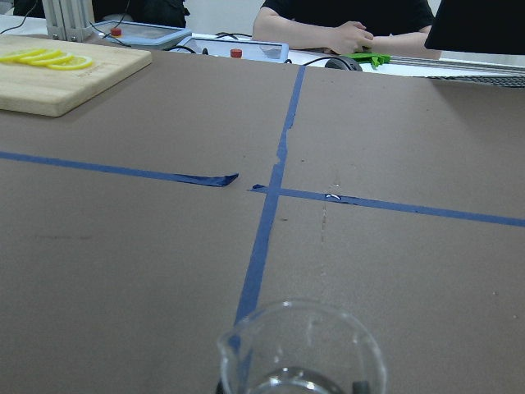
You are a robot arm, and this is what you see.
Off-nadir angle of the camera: 57°
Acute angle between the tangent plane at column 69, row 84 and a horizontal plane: 1°
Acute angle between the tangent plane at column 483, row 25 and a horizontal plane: 86°
